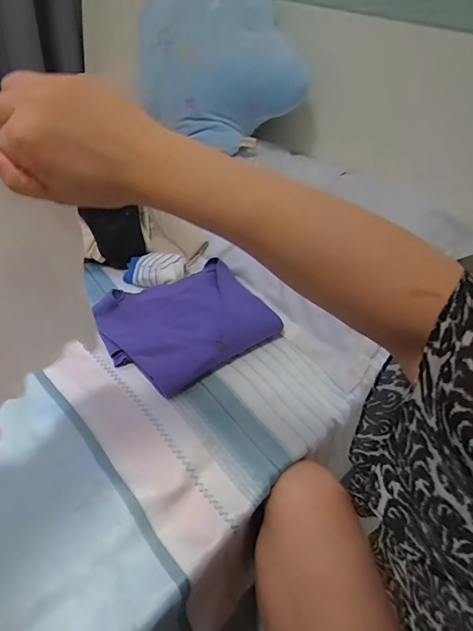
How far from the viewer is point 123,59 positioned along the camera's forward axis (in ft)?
4.83

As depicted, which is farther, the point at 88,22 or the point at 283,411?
the point at 88,22

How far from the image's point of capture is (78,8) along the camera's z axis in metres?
1.44

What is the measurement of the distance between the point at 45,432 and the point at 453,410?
0.46 metres

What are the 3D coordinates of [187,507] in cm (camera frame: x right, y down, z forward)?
(-5.6, 21.6, 47.7)

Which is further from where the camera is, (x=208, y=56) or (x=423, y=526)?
(x=208, y=56)

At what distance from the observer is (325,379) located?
0.63 meters

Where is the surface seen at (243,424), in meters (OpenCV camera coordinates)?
(0.009, 0.144, 0.559)

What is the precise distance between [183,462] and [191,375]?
125 mm

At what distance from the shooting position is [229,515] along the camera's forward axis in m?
0.47

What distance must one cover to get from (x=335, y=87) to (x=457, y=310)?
806 mm

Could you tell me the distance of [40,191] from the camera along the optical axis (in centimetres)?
26.5

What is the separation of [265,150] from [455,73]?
52.5cm

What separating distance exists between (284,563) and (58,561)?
0.24 meters

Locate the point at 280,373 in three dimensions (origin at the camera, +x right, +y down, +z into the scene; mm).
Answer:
(65, 85, 623)

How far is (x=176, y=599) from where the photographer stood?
1.358ft

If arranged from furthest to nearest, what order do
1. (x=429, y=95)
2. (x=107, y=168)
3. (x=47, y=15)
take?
(x=47, y=15) → (x=429, y=95) → (x=107, y=168)

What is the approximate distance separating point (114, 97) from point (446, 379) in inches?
10.21

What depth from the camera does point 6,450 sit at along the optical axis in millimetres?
497

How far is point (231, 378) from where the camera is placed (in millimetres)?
606

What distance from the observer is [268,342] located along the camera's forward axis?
2.209 ft

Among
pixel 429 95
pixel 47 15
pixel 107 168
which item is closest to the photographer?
pixel 107 168

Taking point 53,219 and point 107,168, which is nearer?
point 107,168
